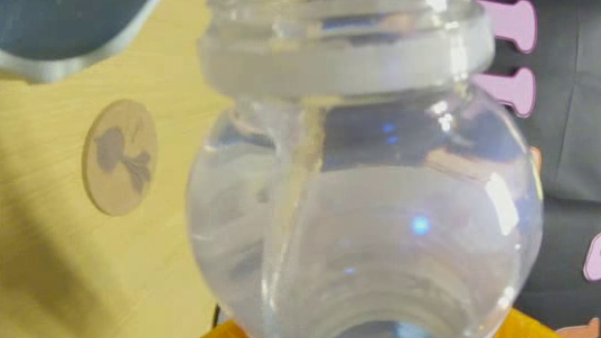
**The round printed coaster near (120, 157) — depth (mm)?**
Its depth is about 242 mm.

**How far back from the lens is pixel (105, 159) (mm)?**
223 mm or so.

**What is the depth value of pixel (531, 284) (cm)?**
Pixel (531, 284) sits about 85.7 cm away.

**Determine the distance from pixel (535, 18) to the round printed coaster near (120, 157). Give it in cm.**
Around 96.7 cm.

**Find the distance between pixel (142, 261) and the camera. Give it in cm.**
Its depth is about 28.7 cm.

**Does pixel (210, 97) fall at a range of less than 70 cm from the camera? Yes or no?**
Yes

